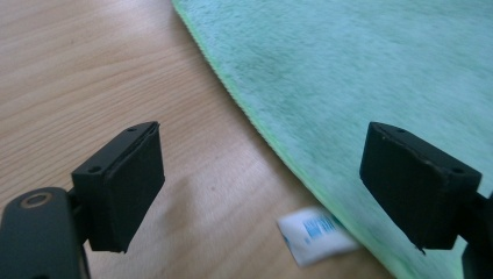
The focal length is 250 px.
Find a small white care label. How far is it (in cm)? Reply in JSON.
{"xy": [318, 238], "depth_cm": 11.1}
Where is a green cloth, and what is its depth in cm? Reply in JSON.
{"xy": [326, 65], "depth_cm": 15.4}
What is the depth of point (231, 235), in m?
0.111
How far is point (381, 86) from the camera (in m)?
0.149
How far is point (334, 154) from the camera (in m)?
0.129
